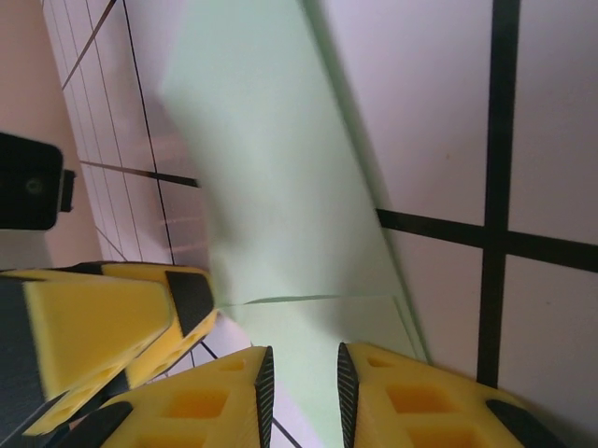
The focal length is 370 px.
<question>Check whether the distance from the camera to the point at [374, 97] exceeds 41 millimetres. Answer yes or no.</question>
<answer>Yes.</answer>
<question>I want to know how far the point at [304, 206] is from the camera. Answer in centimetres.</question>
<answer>10.4 centimetres.</answer>
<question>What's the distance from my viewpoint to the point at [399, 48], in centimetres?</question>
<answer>6.8 centimetres.</answer>
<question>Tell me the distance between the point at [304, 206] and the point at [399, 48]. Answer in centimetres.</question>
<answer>4.8 centimetres.</answer>
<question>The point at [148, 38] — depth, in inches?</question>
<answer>7.0 inches.</answer>
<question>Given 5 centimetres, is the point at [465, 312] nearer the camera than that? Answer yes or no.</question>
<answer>No.</answer>
